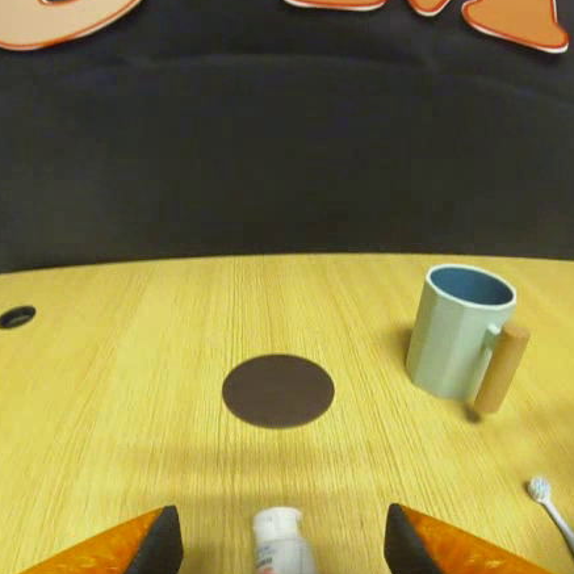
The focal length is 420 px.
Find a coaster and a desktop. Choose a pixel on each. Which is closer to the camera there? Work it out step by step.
Coaster: at (277, 390), depth ≈ 32.7 cm
Desktop: at (75, 444), depth ≈ 28.0 cm
Compare the depths: 28.0 < 32.7
Answer: desktop
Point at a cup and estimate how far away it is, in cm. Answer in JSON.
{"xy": [460, 330], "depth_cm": 27.1}
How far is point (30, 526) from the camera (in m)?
0.217
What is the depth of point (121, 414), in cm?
30.8
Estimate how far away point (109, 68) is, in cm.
37.0
